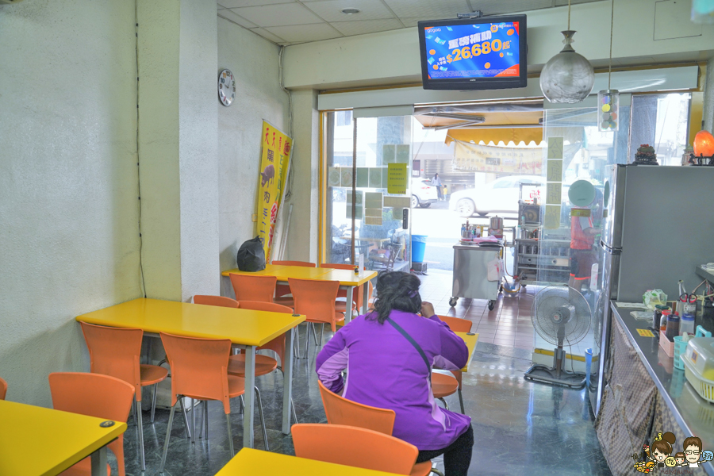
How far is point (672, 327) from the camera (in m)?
2.346
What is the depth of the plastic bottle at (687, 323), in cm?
232.8
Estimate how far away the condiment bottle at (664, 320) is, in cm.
247.3
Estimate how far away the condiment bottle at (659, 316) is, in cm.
268.4
